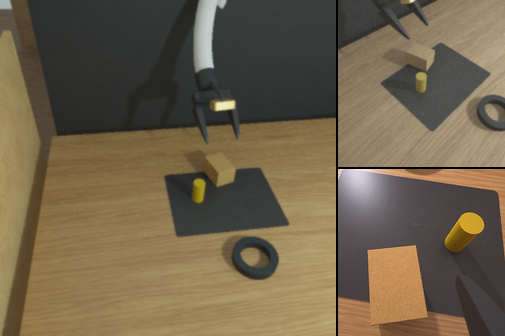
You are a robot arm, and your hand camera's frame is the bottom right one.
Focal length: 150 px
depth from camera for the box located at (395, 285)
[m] Somewhere near 0.169 meters.
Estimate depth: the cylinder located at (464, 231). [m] Maybe 0.202 meters.
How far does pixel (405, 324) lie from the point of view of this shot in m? It's roughly 0.210 meters from the lens.
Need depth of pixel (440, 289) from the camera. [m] About 0.234 meters from the camera.
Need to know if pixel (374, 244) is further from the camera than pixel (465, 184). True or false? False.
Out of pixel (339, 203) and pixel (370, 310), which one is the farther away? Looks like pixel (339, 203).
